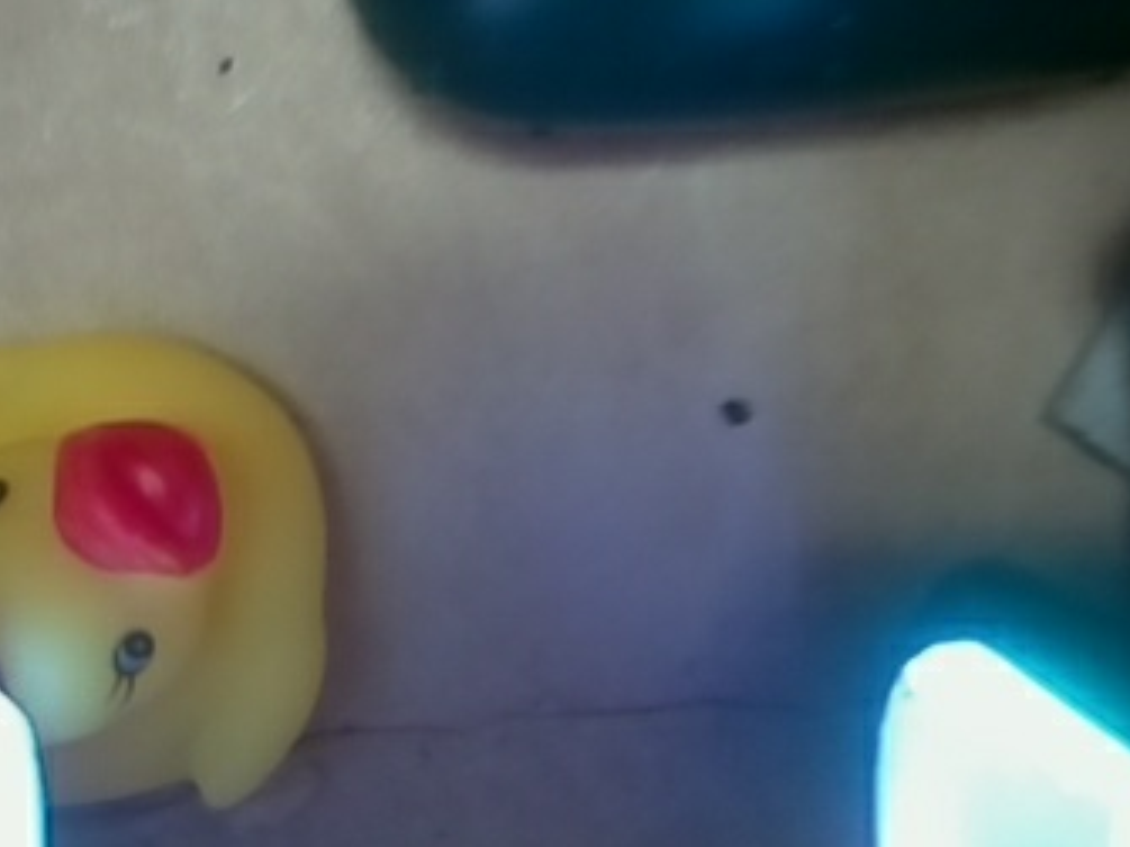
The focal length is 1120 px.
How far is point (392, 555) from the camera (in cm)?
8.2
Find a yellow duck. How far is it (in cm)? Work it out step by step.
Pixel: (102, 501)
Edges: (72, 339), (72, 801)
Apparent size = 801 − 339 = 462 px
Physical size ≈ 3.2 cm
Depth = focal length × physical size / apparent size = 1120 × 3.2 / 462 = 7.8 cm
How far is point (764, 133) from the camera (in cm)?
8.1
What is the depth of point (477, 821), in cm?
8.2
